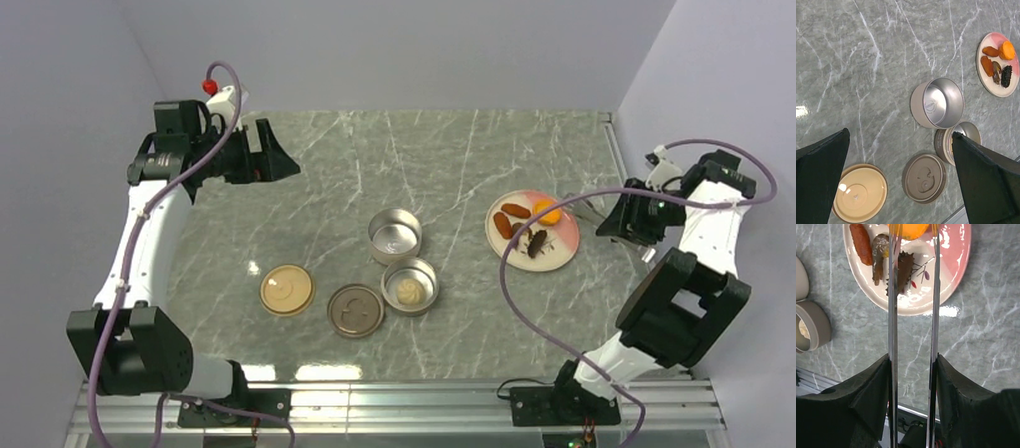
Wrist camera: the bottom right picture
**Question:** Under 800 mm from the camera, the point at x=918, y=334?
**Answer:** Yep

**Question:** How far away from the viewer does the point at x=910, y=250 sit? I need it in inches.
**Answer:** 10.2

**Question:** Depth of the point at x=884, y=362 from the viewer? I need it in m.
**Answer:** 0.122

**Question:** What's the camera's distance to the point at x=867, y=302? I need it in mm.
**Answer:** 354

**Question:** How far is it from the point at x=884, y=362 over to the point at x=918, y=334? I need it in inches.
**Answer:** 8.0

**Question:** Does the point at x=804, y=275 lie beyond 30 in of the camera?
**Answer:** Nope

